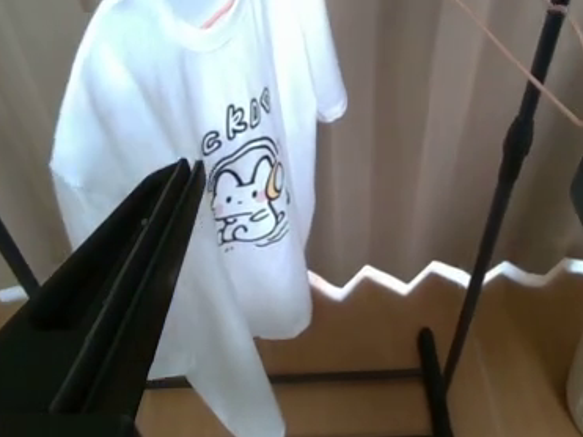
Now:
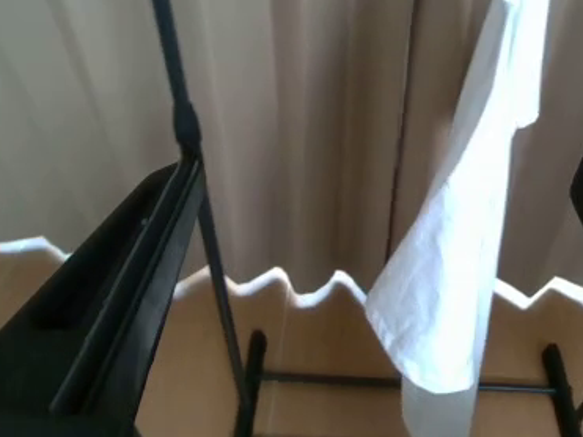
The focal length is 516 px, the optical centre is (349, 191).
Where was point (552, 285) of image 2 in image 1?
[431, 269]
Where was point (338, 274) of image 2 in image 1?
hidden
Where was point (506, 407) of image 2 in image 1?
[379, 394]
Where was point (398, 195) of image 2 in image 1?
hidden
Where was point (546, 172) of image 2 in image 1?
[393, 160]
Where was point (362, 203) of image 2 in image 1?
hidden
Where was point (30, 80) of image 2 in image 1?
out of view
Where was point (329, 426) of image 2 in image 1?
[199, 430]
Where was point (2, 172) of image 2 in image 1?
out of view
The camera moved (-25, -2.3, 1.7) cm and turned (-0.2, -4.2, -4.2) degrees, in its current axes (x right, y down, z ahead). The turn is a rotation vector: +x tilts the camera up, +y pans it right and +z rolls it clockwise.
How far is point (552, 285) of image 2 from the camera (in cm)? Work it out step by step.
In image 1: (431, 269)
Lens distortion: small
With the camera's turn undone = (431, 269) rotated by (0.2, 4.2, 4.2) degrees = (464, 276)
Parallax in x = 464 - 552 = -88 px
Pixels from centre = 464 - 349 = 115 px
Depth = (focal length × move right - pixels from centre × move ahead) / parallax = (516 × (-25) - 115 × 1.7) / (-88) = (-12900 - 195.5) / (-88) = -13095.5 / (-88) = 148.8 cm
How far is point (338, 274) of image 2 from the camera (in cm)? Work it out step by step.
In image 1: hidden, so can't triangulate
Depth by eye ≈ 145.4 cm
